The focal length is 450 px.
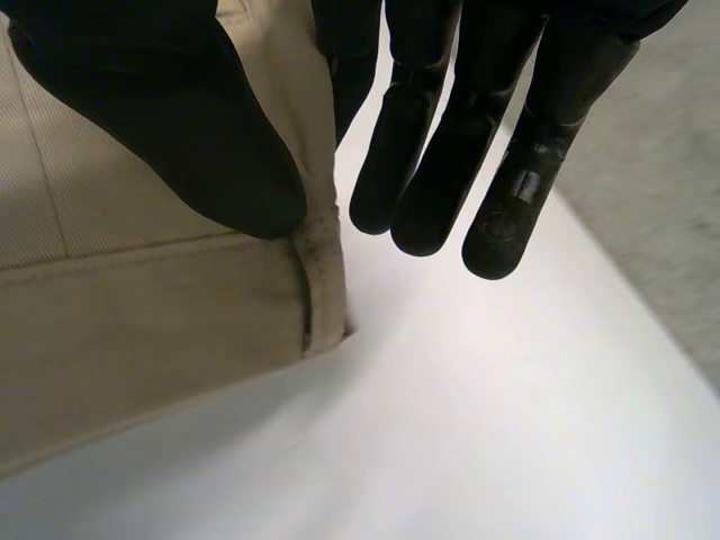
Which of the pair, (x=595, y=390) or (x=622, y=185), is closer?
(x=595, y=390)

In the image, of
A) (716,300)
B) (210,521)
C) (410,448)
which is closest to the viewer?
(210,521)

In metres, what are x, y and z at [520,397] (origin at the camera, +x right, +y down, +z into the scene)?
(0.117, 0.094, 0.314)

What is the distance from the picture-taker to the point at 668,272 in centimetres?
56.2

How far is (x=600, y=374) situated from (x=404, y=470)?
0.818 feet

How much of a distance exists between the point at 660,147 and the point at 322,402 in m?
0.528

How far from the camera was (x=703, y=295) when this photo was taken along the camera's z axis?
547mm

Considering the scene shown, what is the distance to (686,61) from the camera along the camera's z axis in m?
0.491

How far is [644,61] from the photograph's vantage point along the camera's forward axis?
512 millimetres

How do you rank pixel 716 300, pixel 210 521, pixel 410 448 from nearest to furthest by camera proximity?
pixel 210 521
pixel 410 448
pixel 716 300

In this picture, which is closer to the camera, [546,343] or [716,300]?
[546,343]

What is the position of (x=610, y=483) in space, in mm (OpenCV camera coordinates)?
(188, 161, 325)

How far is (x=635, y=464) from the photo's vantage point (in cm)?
35.8

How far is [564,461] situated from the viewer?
0.308 metres

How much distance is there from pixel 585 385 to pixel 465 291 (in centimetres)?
14.3

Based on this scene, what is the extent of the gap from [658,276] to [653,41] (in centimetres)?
28.4

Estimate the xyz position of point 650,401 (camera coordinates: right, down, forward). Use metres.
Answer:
(0.293, 0.134, 0.436)

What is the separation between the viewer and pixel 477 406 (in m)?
0.286

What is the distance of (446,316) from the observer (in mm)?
311

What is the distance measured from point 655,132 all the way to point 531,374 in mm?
382

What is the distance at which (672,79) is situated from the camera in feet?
1.649

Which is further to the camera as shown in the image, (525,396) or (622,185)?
(622,185)

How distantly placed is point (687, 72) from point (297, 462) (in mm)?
580
